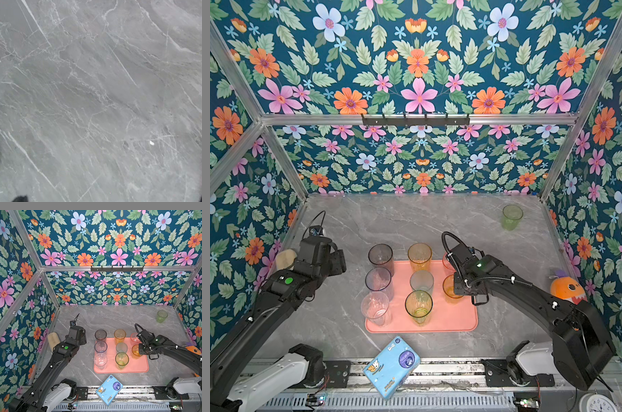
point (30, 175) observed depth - 29.2 centimeters.
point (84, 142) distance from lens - 29.6 centimeters.
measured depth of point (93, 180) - 28.5 centimeters.
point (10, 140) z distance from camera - 30.4 centimeters.
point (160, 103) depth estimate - 30.0 centimeters.
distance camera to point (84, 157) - 29.2 centimeters.
